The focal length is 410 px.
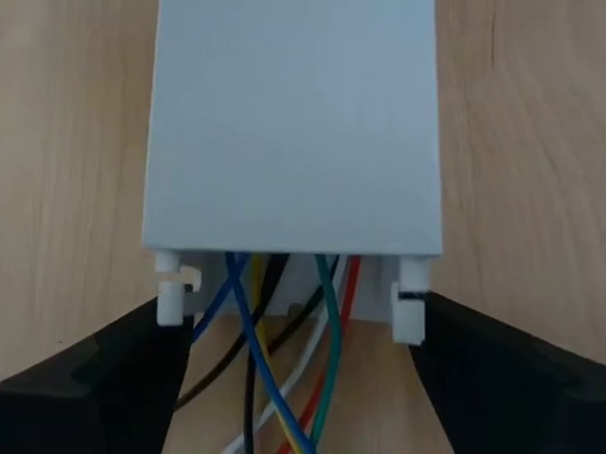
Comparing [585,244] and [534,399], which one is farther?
[585,244]

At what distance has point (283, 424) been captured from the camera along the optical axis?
106 mm

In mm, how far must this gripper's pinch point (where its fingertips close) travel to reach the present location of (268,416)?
33

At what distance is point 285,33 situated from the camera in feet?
0.241

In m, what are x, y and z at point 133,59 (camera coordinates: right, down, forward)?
(-0.055, -0.054, 0.127)

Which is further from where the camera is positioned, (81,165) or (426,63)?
(81,165)

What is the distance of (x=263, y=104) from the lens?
0.072 meters

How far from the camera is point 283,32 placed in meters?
0.073

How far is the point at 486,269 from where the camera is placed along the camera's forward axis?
0.114m

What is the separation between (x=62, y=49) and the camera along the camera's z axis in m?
0.128

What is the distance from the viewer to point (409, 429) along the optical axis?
0.356ft

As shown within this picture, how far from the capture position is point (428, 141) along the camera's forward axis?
7.4cm

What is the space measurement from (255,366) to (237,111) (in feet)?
0.233

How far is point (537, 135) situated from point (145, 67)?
11.8cm

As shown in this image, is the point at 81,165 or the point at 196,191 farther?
the point at 81,165

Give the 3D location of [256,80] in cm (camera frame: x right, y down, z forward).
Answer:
(-0.8, -2.6, 7.2)

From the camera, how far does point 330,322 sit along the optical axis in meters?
0.112

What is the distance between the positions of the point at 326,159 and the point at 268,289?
0.053m

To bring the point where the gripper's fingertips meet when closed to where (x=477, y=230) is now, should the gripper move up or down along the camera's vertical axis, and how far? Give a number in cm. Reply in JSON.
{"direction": "up", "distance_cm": 1.9}

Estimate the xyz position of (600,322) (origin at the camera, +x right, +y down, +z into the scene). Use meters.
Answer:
(0.076, 0.024, 0.111)

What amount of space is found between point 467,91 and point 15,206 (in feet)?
0.463

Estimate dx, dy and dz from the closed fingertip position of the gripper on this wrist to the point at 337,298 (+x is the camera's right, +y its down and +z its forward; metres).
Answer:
(0.009, -0.001, 0.003)

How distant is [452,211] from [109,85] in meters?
0.111

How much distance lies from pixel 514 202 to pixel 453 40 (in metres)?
0.050

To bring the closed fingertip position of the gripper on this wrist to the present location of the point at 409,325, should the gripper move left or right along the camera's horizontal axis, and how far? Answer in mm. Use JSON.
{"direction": "right", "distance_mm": 19}
